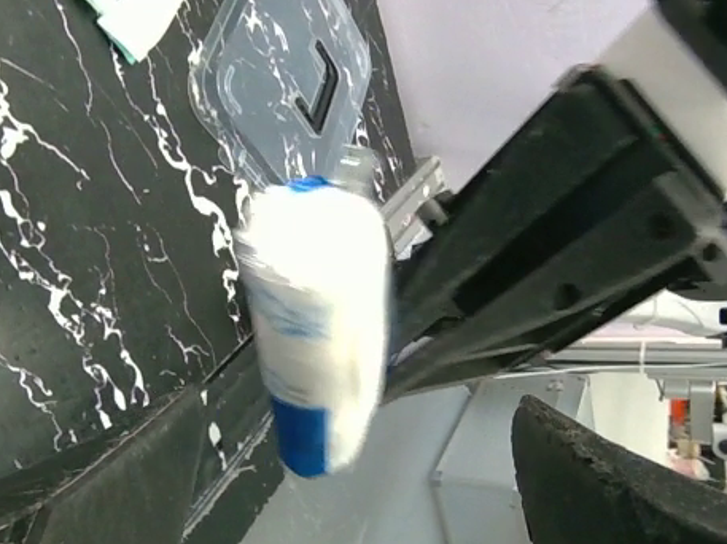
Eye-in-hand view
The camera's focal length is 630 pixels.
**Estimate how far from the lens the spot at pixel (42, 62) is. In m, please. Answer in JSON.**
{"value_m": 0.341}

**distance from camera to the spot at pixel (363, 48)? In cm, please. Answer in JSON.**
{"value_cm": 64.9}

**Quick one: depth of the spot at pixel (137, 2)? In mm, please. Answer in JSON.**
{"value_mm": 396}

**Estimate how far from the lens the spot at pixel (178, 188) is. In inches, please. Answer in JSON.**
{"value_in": 16.8}

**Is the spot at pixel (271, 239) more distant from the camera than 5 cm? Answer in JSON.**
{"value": true}

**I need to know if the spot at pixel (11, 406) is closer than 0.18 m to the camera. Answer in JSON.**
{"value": false}

